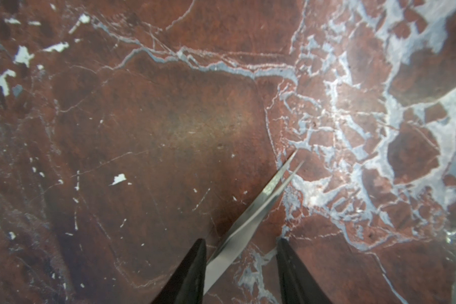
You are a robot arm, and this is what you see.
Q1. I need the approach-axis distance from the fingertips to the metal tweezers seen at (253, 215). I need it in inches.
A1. 0.4 in.

